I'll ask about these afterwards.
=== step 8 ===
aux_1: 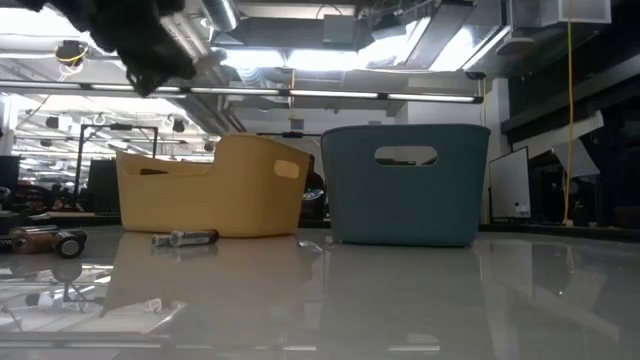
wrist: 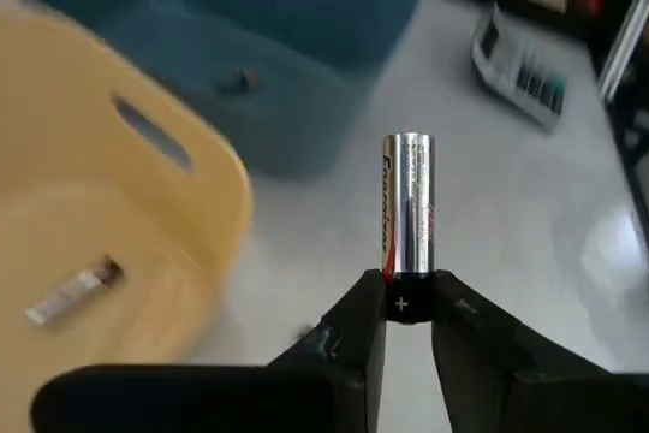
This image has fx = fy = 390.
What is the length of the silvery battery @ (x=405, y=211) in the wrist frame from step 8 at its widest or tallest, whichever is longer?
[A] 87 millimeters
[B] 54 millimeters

[B] 54 millimeters

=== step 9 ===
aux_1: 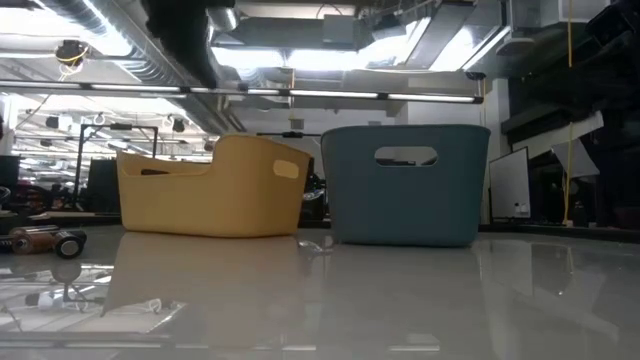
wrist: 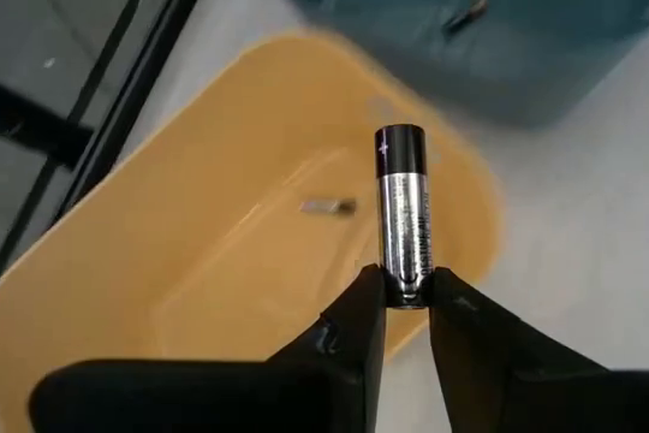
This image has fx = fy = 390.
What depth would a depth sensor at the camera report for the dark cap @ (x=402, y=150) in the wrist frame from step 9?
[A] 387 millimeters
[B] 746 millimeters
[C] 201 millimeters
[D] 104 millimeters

[D] 104 millimeters

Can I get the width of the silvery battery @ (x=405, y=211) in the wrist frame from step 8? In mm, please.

14 millimeters.

